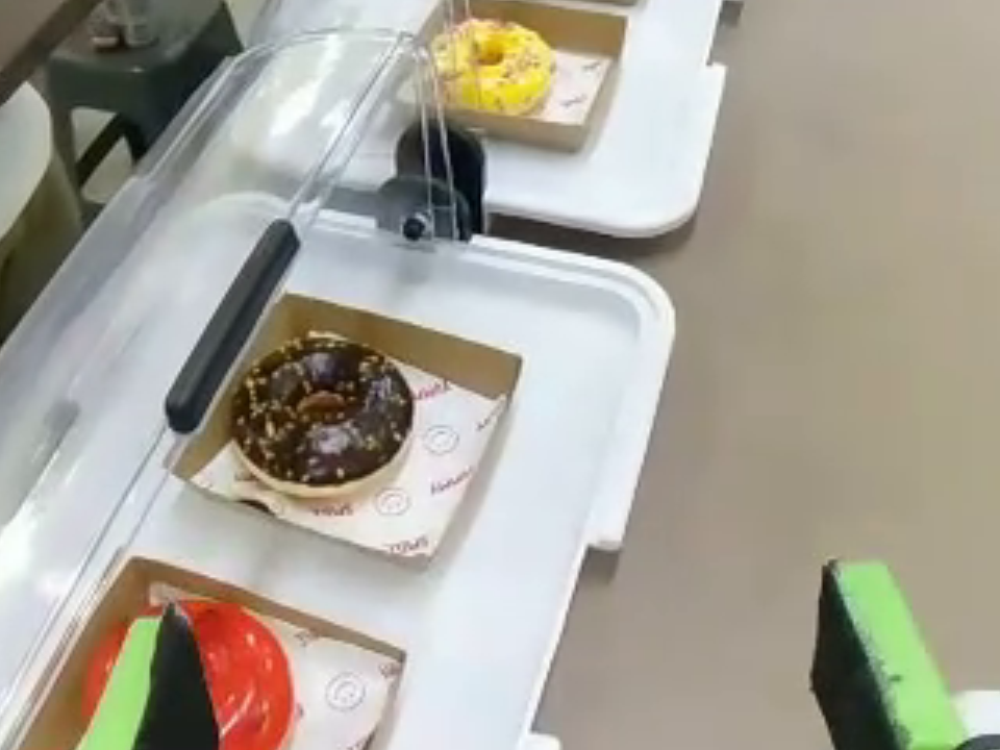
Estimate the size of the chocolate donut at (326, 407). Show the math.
Real span ≈ 9.2 cm
Edge pixels: (240, 454), (402, 373)
Span in pixels = √((402 - 240)² + (454 - 373)²) = 181 px
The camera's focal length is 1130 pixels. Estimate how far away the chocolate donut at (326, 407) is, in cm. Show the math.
Distance = focal length · real span / span in pixels = 1130 · 9.2 / 181 = 57.4 cm
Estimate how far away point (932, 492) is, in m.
0.546
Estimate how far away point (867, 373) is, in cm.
60.1
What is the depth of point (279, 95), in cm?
50.1
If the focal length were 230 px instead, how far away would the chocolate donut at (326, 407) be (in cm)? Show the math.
Distance = focal length · real span / span in pixels = 230 · 9.2 / 181 = 11.7 cm
